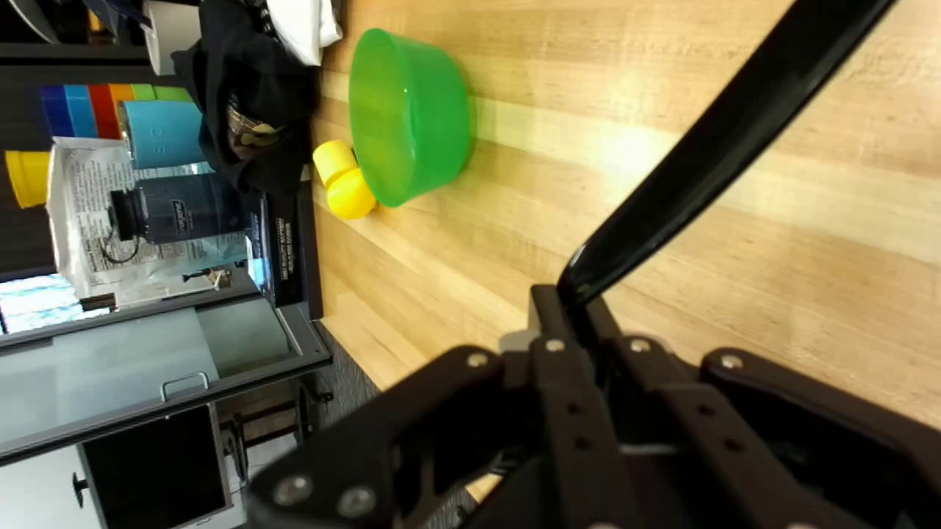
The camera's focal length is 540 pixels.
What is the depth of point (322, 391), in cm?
444.4
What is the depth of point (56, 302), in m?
3.981
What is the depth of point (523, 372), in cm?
12.3
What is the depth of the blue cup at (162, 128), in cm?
67.1
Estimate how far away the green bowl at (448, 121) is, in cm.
35.2
